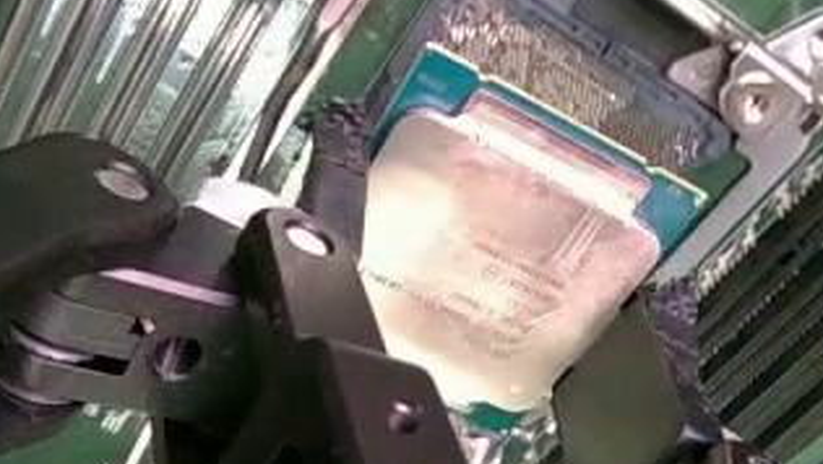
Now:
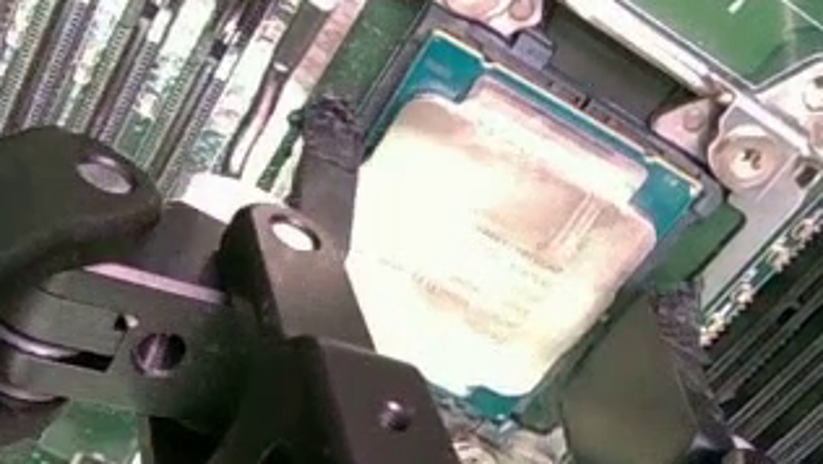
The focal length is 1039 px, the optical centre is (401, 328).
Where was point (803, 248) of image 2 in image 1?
[804, 195]
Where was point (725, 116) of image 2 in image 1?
[736, 63]
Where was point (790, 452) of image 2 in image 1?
[786, 391]
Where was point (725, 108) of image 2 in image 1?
[736, 55]
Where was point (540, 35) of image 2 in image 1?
out of view
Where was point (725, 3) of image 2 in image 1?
out of view
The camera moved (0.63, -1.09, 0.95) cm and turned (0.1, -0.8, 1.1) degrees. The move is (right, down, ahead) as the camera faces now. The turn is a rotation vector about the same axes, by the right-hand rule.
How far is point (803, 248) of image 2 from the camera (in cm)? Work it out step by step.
In image 1: (804, 195)
Lens distortion: small
Corrected for the turn = (804, 195) rotated by (-0.1, 0.8, -1.1) degrees = (818, 188)
Parallax in y = 188 - 248 = -60 px
Pixels from centre = 188 - 328 = -140 px
Depth = (focal length * move down - pixels from centre * move ahead) / parallax = (1039 * (-1.09) - (-140) * 0.95) / (-60) = (-1132.51 - (-133)) / (-60) = -999.51 / (-60) = 16.7 cm
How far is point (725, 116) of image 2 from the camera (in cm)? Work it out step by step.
In image 1: (736, 63)
Lens distortion: small
Corrected for the turn = (736, 63) rotated by (-0.1, 0.8, -1.1) degrees = (747, 57)
Parallax in y = 57 - 116 = -59 px
Pixels from centre = 57 - 328 = -271 px
Depth = (focal length * move down - pixels from centre * move ahead) / parallax = (1039 * (-1.09) - (-271) * 0.95) / (-59) = (-1132.51 - (-257.45)) / (-59) = -875.06 / (-59) = 14.8 cm
